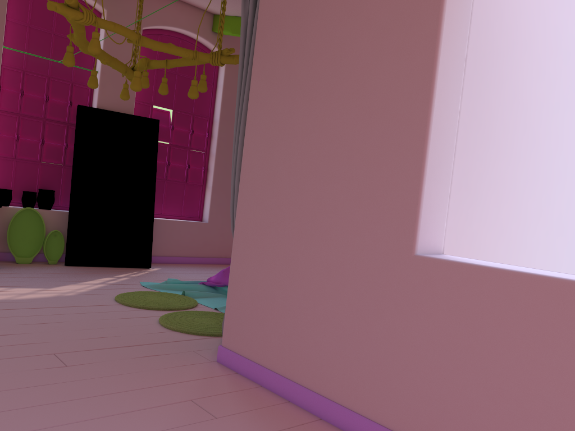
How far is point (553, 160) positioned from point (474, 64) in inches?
47.0

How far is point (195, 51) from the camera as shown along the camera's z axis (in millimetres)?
4597

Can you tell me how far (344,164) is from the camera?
2.62 meters

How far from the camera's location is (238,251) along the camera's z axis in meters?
3.27

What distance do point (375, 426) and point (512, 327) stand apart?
83 cm

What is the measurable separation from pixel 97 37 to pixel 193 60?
93 centimetres

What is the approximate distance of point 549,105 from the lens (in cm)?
324

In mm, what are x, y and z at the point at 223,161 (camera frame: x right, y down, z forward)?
(-1094, -1019, 8550)

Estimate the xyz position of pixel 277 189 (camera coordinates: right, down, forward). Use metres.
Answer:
(-0.06, -0.19, 3.01)

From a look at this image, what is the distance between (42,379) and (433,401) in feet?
6.67

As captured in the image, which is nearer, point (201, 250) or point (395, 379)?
point (395, 379)

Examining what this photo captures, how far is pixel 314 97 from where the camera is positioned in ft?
9.28

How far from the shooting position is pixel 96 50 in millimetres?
3938

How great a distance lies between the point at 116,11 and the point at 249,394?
6.28 metres

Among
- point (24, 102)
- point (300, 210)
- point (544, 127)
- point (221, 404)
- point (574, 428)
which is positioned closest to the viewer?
point (574, 428)

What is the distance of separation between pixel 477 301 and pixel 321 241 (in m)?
0.93

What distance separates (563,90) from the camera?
3.37m

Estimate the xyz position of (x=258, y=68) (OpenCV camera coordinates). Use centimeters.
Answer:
(-19, -100, 324)

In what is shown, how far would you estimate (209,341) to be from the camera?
3.81 meters

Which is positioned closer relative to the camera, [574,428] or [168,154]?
[574,428]

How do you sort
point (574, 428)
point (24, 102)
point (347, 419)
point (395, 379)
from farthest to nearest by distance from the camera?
point (24, 102) → point (347, 419) → point (395, 379) → point (574, 428)

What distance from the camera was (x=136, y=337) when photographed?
3683 mm
